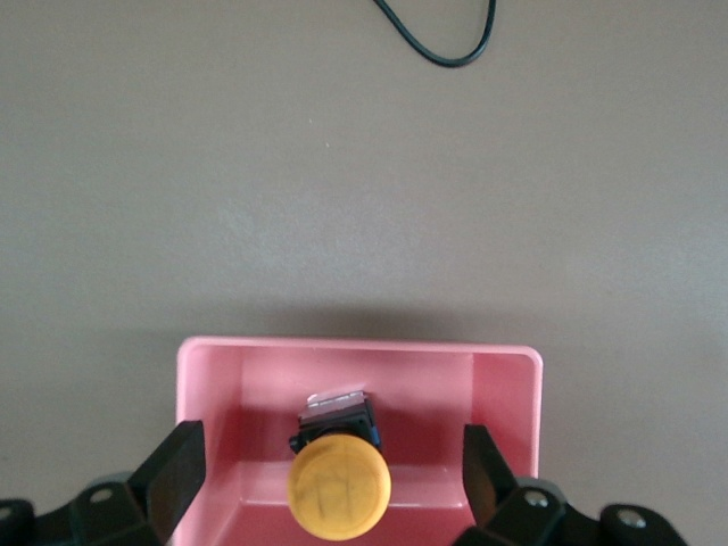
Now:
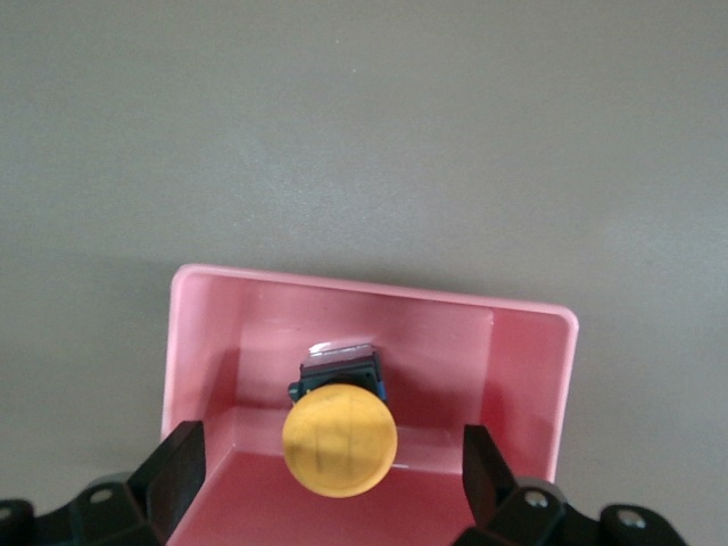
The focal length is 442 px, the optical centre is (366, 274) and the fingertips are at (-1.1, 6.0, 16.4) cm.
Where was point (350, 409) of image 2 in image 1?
[345, 458]
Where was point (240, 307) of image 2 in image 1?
[241, 369]
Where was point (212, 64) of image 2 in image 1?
[199, 148]
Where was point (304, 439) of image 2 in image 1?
[306, 489]
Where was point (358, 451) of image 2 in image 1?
[356, 495]
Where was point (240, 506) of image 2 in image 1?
out of view
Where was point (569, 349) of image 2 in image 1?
[537, 382]
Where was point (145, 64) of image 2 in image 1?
[138, 153]
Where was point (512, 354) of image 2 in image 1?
[490, 389]
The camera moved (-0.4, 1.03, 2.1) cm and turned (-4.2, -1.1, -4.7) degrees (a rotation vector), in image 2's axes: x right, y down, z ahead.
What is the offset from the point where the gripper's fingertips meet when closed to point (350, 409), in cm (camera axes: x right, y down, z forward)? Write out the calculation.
Same point in image 1: (345, 458)
Lens distortion: small
With the camera's turn undone = (345, 458) rotated by (4.2, 1.1, 4.7) degrees = (341, 419)
Shift in y = 419 − 409 = 10 px
Pixels from centre = 419 − 274 = 145 px
Depth = (focal length × move down − pixels from centre × move ahead) / shift = (442 × 1.03 − 145 × 2.1) / 10 = (455.26 − 304.5) / 10 = 150.76 / 10 = 15.1 cm
Right of the camera = (x − centre x) × depth / focal length = (350 − 366) × 15.1 / 442 = -0.5 cm
Down from the camera = (y − centre y) × depth / focal length = (409 − 274) × 15.1 / 442 = 4.6 cm
Offset = (right, down, depth) − fingertips = (-0.5, 4.6, 15.1) − (-1.1, 6.0, 16.4) = (0.6, -1.4, -1.3) cm
Between the fingers? maybe
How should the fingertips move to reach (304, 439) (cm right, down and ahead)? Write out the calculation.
Same point in image 1: (306, 489)
Lens distortion: small
With the camera's turn undone = (306, 489) rotated by (4.2, 1.1, 4.7) degrees = (301, 445)
Shift in y = 445 − 439 = 6 px, too small to triangulate
Depth ≈ 14.5 cm
Right of the camera = (x − centre x) × depth / focal length = (304 − 366) × 14.5 / 442 = -2.0 cm
Down from the camera = (y − centre y) × depth / focal length = (439 − 274) × 14.5 / 442 = 5.4 cm
Offset = (right, down, depth) − fingertips = (-2.0, 5.4, 14.5) − (-1.1, 6.0, 16.4) = (-0.9, -0.6, -1.9) cm
Between the fingers? yes
